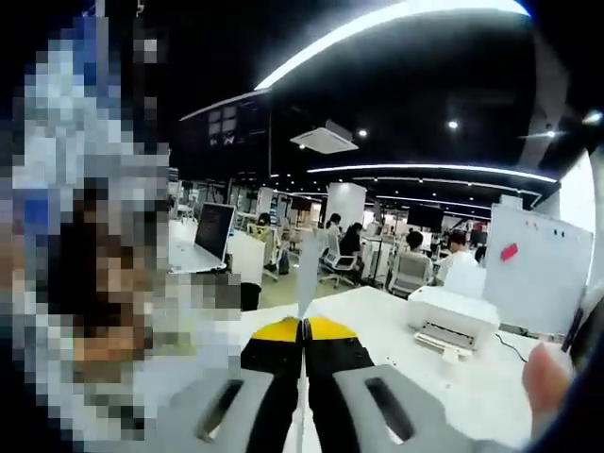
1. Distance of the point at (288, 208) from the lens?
about 5.20 m
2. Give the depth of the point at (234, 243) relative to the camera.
about 2.07 m
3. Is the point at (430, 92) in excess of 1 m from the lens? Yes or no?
yes
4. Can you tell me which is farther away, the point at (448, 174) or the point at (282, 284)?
the point at (448, 174)
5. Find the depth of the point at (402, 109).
about 2.19 m
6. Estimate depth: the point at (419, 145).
about 3.04 m
